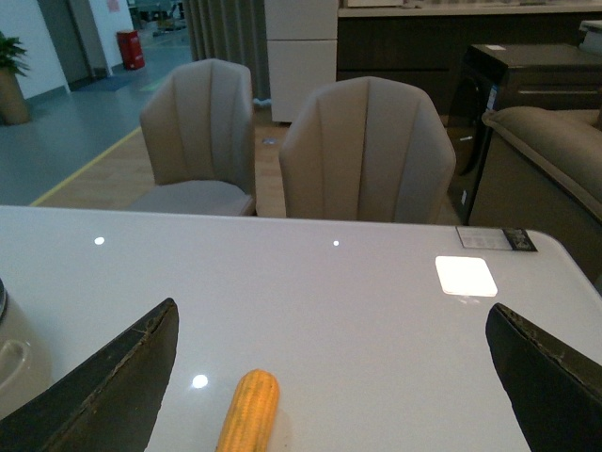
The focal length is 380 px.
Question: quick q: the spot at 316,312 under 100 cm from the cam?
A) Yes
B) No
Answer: A) Yes

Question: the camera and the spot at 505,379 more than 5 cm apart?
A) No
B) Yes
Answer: B) Yes

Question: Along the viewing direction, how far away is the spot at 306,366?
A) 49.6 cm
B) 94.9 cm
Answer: A) 49.6 cm

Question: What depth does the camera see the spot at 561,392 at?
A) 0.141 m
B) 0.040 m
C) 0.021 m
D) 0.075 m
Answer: D) 0.075 m

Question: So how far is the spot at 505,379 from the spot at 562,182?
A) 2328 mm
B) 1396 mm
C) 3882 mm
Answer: B) 1396 mm

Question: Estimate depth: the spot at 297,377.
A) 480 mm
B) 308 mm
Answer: A) 480 mm

